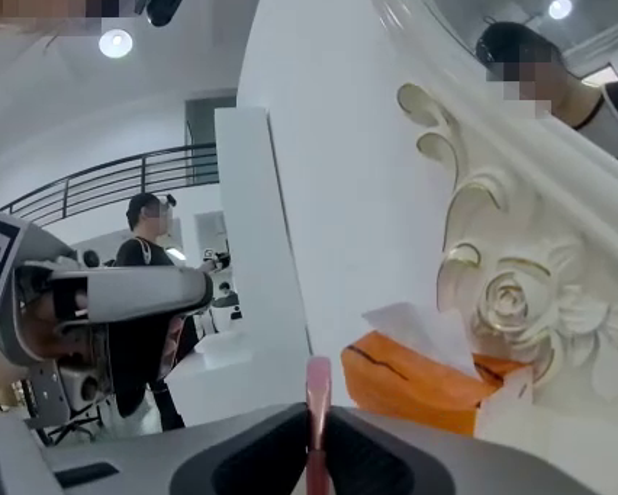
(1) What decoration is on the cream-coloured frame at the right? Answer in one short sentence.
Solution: It has raised carvings of flowers and curling leaves with gold-coloured edges.
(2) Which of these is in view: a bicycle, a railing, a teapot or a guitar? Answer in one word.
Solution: Railing
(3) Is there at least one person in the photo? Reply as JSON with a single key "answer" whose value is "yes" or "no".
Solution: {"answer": "yes"}
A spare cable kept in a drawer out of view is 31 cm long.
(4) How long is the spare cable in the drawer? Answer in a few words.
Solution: 31 cm
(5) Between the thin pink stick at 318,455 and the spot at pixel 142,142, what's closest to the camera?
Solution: the thin pink stick at 318,455
